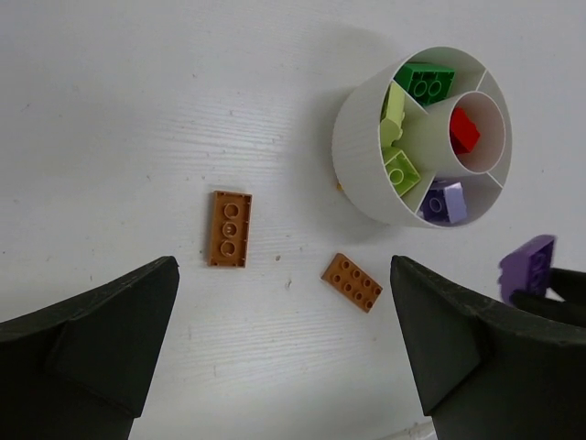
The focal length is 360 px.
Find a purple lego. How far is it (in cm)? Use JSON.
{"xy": [526, 266], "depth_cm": 24.9}
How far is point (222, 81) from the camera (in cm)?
30.7
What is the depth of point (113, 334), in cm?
9.9
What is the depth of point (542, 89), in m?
0.483
